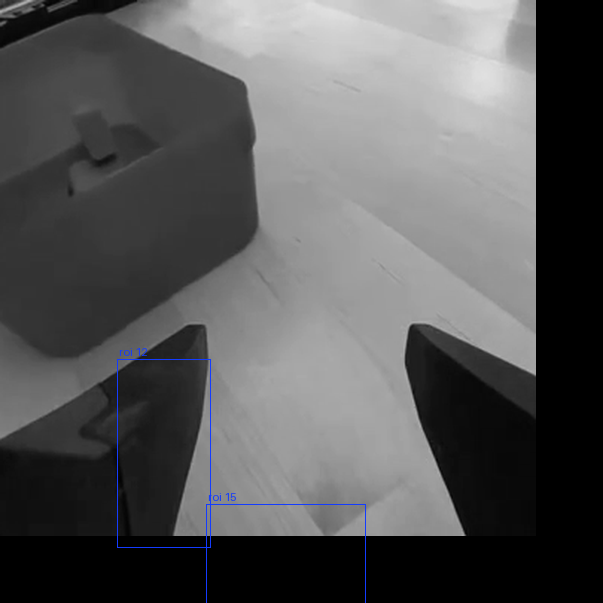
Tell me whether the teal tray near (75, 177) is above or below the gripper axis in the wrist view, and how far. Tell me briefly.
Should be 1.0cm up.
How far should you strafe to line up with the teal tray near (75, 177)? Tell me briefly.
Approximately 11.8cm to the left.
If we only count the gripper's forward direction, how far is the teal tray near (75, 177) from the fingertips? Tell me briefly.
About 16.9cm.
